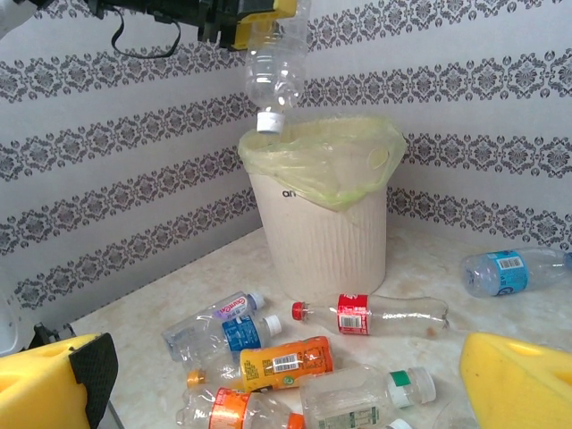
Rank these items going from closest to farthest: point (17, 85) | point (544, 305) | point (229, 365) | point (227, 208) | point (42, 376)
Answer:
point (42, 376)
point (229, 365)
point (544, 305)
point (17, 85)
point (227, 208)

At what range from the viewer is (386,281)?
0.689 m

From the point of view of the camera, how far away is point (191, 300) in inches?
28.92

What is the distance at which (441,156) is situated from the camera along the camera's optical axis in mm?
736

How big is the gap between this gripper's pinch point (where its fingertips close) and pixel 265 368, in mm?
409

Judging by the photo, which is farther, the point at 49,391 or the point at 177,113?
the point at 177,113

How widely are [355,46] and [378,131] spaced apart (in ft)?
1.222

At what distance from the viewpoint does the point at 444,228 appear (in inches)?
31.07

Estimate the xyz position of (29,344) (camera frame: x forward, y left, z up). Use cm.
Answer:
(45.4, 33.6, -16.5)

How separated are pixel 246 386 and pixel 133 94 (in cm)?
66.2

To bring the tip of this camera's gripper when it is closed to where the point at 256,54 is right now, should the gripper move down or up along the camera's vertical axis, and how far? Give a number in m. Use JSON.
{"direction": "up", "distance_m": 0.228}

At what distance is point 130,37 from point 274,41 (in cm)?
51.2

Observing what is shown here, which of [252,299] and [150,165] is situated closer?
[252,299]

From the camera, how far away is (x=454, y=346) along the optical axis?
514 mm

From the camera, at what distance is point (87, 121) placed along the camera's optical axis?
73.4 cm

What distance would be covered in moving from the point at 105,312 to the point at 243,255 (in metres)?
0.332

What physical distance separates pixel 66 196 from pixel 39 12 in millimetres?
347

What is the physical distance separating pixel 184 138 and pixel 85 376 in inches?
34.06

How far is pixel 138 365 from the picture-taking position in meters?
0.586

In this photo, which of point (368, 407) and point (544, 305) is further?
point (544, 305)

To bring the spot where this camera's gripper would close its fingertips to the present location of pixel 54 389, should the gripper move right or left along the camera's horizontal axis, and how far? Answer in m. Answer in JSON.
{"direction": "left", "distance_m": 0.048}

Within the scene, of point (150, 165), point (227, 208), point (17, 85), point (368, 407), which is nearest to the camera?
point (368, 407)

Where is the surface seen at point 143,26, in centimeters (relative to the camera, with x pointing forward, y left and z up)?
(76.7, 31.4, 42.3)

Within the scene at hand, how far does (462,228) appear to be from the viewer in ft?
2.489

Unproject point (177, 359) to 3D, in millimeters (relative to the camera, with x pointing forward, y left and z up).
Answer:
(569, 177, -230)

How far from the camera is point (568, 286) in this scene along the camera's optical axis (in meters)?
0.589

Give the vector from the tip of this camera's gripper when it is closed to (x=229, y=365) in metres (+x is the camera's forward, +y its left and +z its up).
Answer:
(0.383, 0.078, -0.165)
